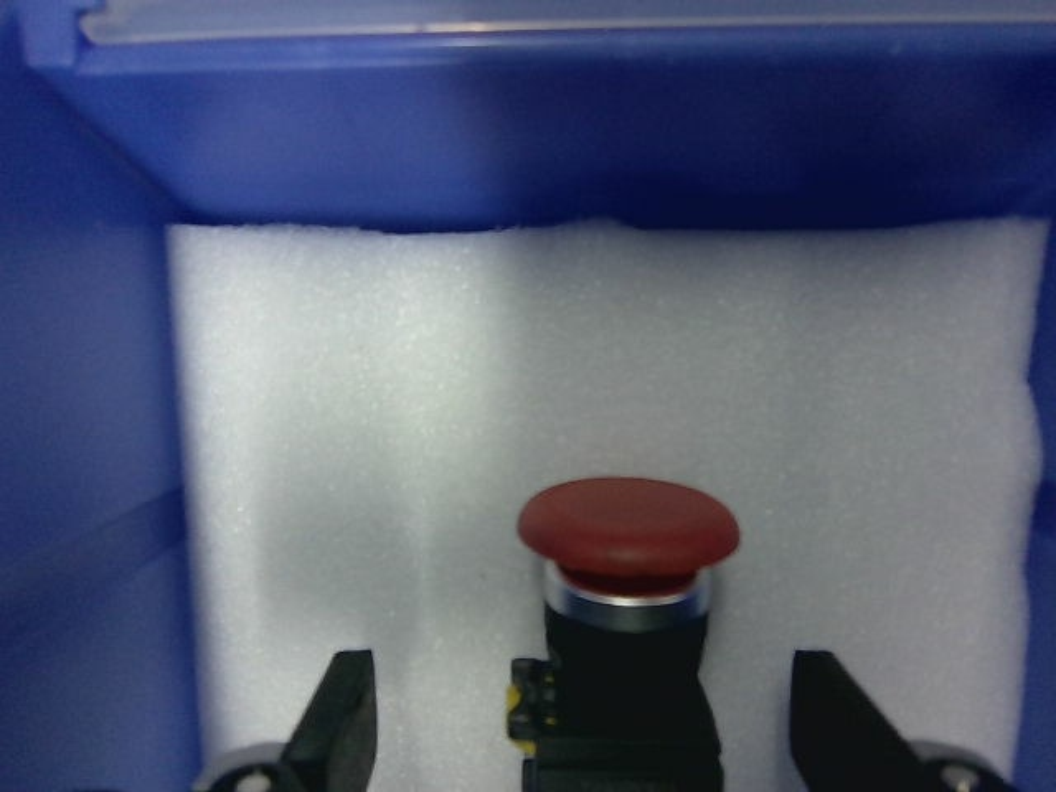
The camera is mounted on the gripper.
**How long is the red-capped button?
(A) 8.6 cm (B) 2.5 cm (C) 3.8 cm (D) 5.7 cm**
(C) 3.8 cm

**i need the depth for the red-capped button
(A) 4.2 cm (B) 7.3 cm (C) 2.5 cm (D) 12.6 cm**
(D) 12.6 cm

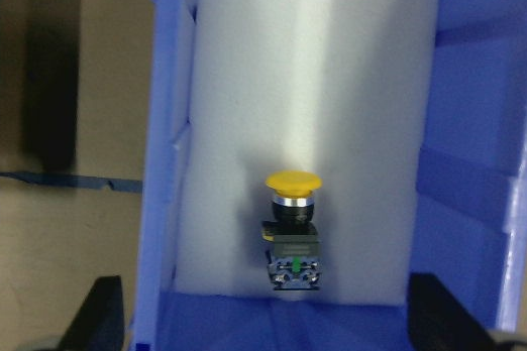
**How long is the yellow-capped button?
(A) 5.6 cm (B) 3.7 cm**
(B) 3.7 cm

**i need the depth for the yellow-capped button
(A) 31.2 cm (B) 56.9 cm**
(A) 31.2 cm

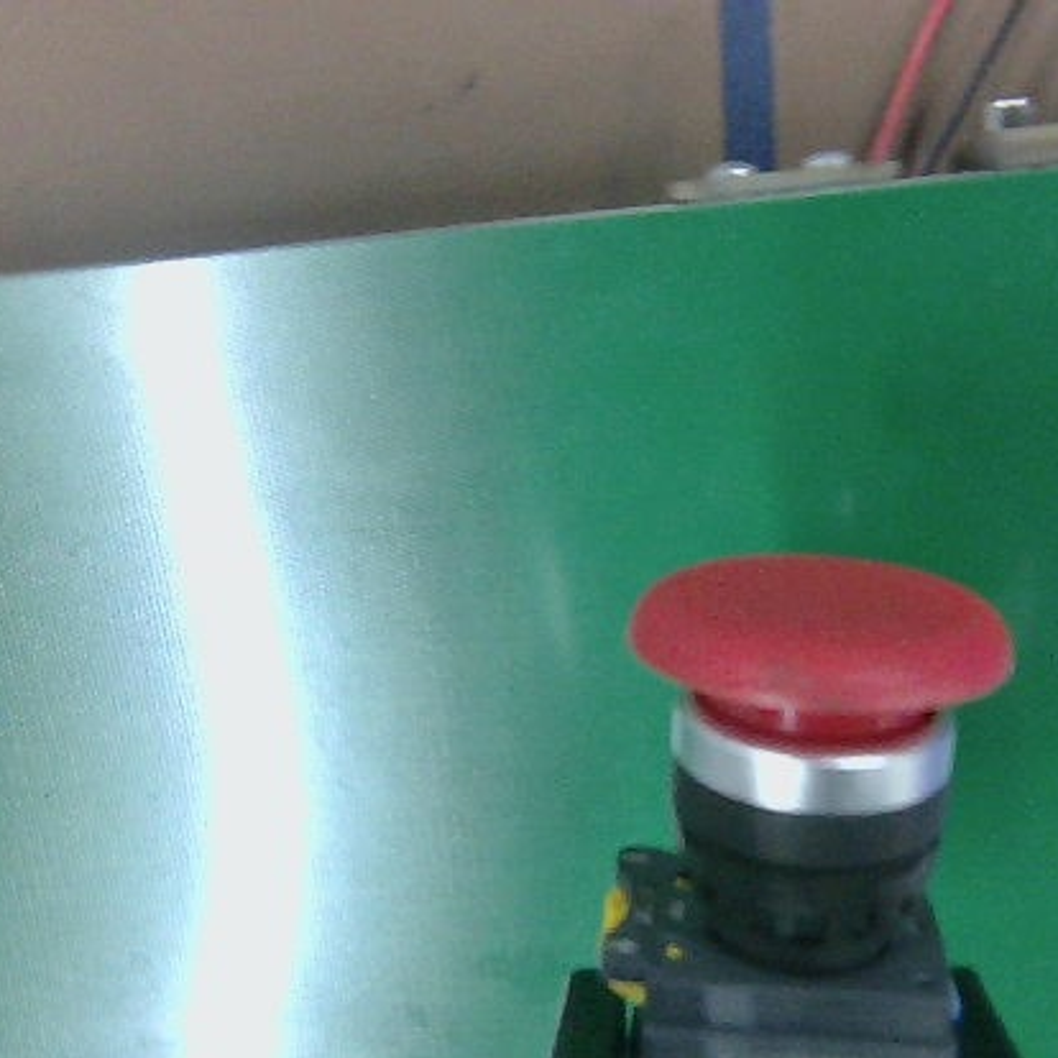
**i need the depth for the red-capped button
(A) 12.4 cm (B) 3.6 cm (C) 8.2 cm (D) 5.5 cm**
(A) 12.4 cm

